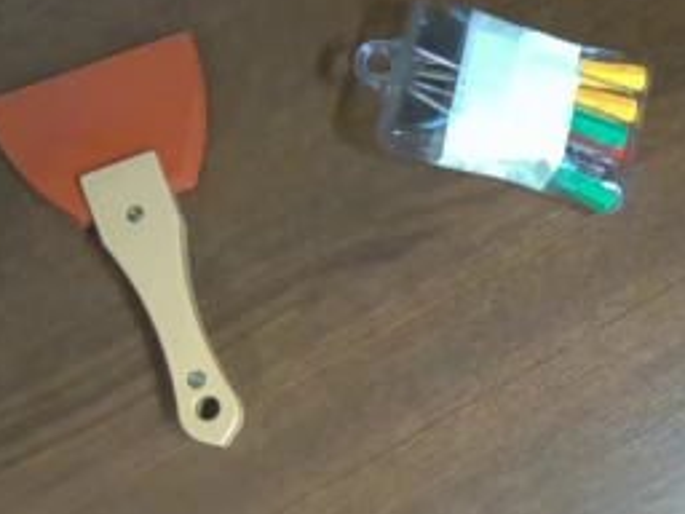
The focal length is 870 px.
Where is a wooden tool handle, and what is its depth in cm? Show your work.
Pixel: (137, 218)
Edge pixels: (116, 165), (227, 443)
Apparent size = √((227 − 116)² + (443 − 165)²) = 299 px
Actual size ≈ 12.9 cm
Distance from the camera = focal length × actual size ÷ apparent size = 870 × 12.9 ÷ 299 = 37.5 cm
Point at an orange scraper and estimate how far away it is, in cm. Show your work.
Pixel: (100, 129)
Edge pixels: (85, 68), (217, 444)
Apparent size = √((217 − 85)² + (444 − 68)²) = 398 px
Actual size ≈ 18.1 cm
Distance from the camera = focal length × actual size ÷ apparent size = 870 × 18.1 ÷ 398 = 39.6 cm
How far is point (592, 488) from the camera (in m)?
0.381
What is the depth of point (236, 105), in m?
0.396
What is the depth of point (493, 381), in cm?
38.5
